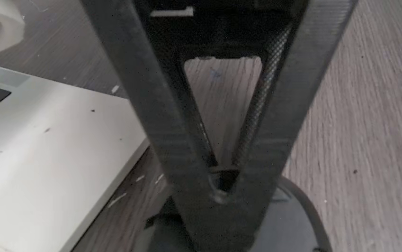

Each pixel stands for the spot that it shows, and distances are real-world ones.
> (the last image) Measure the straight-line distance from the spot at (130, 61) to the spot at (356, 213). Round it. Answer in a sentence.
The real-world distance between the spot at (130, 61) and the spot at (356, 213) is approximately 11cm.
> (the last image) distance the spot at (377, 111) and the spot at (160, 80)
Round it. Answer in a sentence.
The Euclidean distance from the spot at (377, 111) to the spot at (160, 80) measures 14cm.
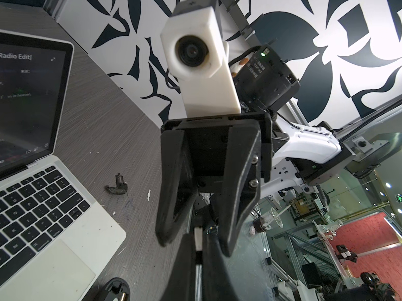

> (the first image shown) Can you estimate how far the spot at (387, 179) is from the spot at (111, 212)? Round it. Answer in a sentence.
Taking depth into account, the spot at (111, 212) and the spot at (387, 179) are 12cm apart.
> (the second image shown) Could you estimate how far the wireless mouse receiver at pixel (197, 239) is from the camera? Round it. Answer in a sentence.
The camera sees the wireless mouse receiver at pixel (197, 239) at a depth of 9cm.
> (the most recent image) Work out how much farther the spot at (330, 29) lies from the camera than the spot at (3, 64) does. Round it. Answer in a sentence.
The depth of the spot at (330, 29) exceeds that of the spot at (3, 64) by 37cm.
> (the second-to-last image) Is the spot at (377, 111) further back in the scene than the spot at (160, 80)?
Yes.
